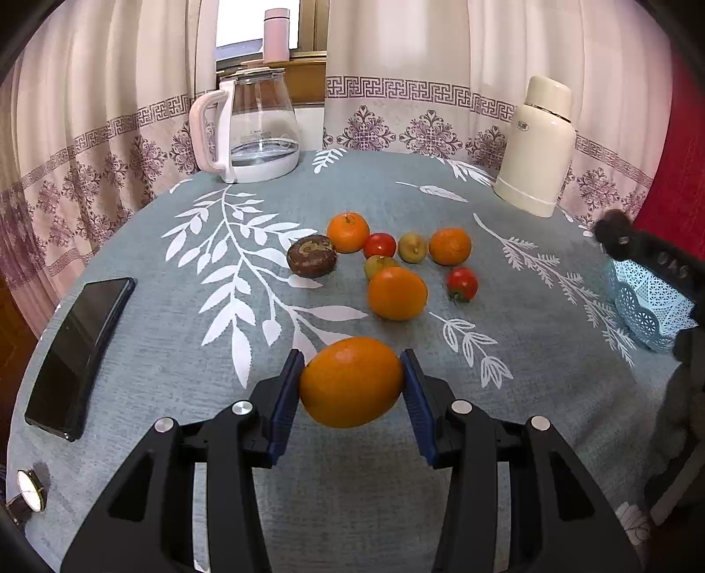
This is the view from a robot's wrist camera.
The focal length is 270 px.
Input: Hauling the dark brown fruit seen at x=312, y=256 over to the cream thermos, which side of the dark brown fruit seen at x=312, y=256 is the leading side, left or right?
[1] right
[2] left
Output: [1]
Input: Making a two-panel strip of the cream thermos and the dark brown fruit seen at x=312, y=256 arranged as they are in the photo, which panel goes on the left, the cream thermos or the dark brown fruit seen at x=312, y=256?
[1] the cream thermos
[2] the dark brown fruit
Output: [2]
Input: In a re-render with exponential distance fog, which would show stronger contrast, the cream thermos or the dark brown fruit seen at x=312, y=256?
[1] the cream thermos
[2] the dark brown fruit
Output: [2]
